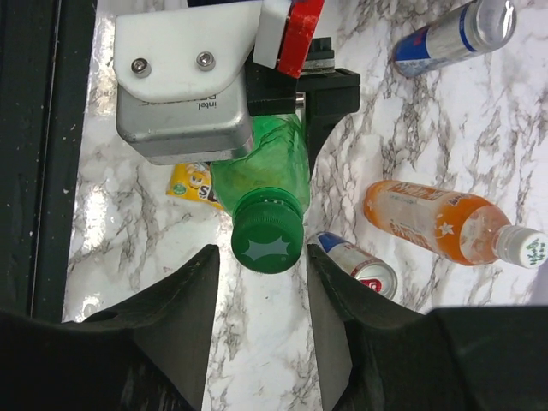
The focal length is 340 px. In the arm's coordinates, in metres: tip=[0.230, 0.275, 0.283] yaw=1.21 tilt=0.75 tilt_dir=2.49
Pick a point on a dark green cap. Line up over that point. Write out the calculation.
Dark green cap: at (269, 231)
Where the gripper would land: (262, 251)
Offset right in the image ≈ 0.000 m
Offset up in the image ≈ 0.012 m
Image right, in the arm's axes = (cos(yaw), sin(yaw)) = (cos(1.21), sin(1.21)) = (0.353, 0.936)
Image up, in the arm's axes = (-sin(yaw), cos(yaw)) = (-0.936, 0.353)
Move = offset right × image right + offset up × image up = 0.000 × (0.353, 0.936) + 0.012 × (-0.936, 0.353) = (-0.011, 0.004) m
New position = tip + move = (0.230, 0.275) + (-0.011, 0.004) = (0.219, 0.279) m
Distance to move = √((-0.011)² + 0.004²) = 0.012 m
Already lined up (within 0.02 m)? 0.012 < 0.02, so yes
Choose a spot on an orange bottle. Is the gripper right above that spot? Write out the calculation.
Orange bottle: at (459, 226)
Where the gripper would land: (262, 251)
Offset right in the image ≈ 0.196 m
Offset up in the image ≈ -0.021 m (measured parallel to the ground, though from here the point appears above the landing spot)
Image right, in the arm's axes = (cos(yaw), sin(yaw)) = (cos(1.21), sin(1.21)) = (0.353, 0.936)
Image up, in the arm's axes = (-sin(yaw), cos(yaw)) = (-0.936, 0.353)
Move = offset right × image right + offset up × image up = 0.196 × (0.353, 0.936) + (-0.021) × (-0.936, 0.353) = (0.089, 0.176) m
New position = tip + move = (0.230, 0.275) + (0.089, 0.176) = (0.319, 0.451) m
Distance to move = √(0.089² + 0.176²) = 0.197 m
Lined up (within 0.02 m)? 0.197 ≥ 0.02, so no
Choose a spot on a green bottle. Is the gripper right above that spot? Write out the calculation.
Green bottle: at (261, 187)
Where the gripper would land: (262, 251)
Offset right in the image ≈ 0.001 m
Offset up in the image ≈ 0.027 m
Image right, in the arm's axes = (cos(yaw), sin(yaw)) = (cos(1.21), sin(1.21)) = (0.353, 0.936)
Image up, in the arm's axes = (-sin(yaw), cos(yaw)) = (-0.936, 0.353)
Move = offset right × image right + offset up × image up = 0.001 × (0.353, 0.936) + 0.027 × (-0.936, 0.353) = (-0.025, 0.010) m
New position = tip + move = (0.230, 0.275) + (-0.025, 0.010) = (0.205, 0.285) m
Distance to move = √((-0.025)² + 0.010²) = 0.027 m
Lined up (within 0.02 m)? 0.027 ≥ 0.02, so no
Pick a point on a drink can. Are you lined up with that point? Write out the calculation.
Drink can: at (368, 269)
Where the gripper would land: (262, 251)
Offset right in the image ≈ 0.135 m
Offset up in the image ≈ -0.069 m
Image right, in the arm's axes = (cos(yaw), sin(yaw)) = (cos(1.21), sin(1.21)) = (0.353, 0.936)
Image up, in the arm's axes = (-sin(yaw), cos(yaw)) = (-0.936, 0.353)
Move = offset right × image right + offset up × image up = 0.135 × (0.353, 0.936) + (-0.069) × (-0.936, 0.353) = (0.112, 0.102) m
New position = tip + move = (0.230, 0.275) + (0.112, 0.102) = (0.342, 0.377) m
Distance to move = √(0.112² + 0.102²) = 0.151 m
Lined up (within 0.02 m)? 0.151 ≥ 0.02, so no
